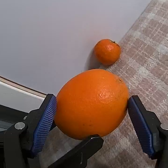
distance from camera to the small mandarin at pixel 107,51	7 in
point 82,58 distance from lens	9 in
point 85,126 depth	4 in
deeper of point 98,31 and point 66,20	Point 98,31
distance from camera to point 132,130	6 in
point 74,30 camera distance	7 in
